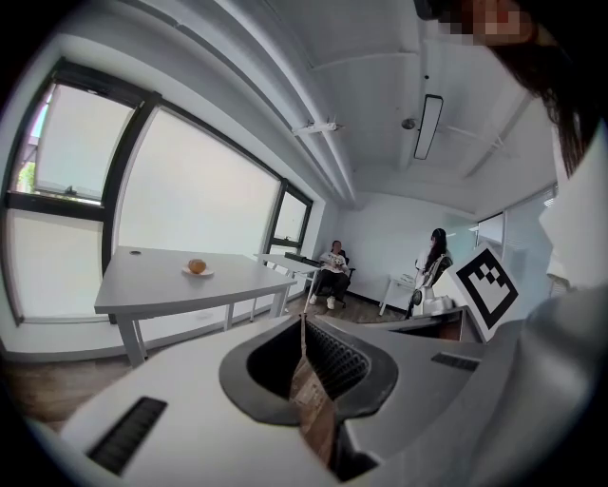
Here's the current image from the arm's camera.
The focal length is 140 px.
Tell me how far into the scene point [337, 156] sits, measured from the camera.
4.5 feet or so.
Under 1 foot from the camera, the small white plate at pixel [208, 272]? Write 1 for yes and 0 for no.
0
what depth is point [313, 210] at
Roughly 8.3 feet from the viewpoint.
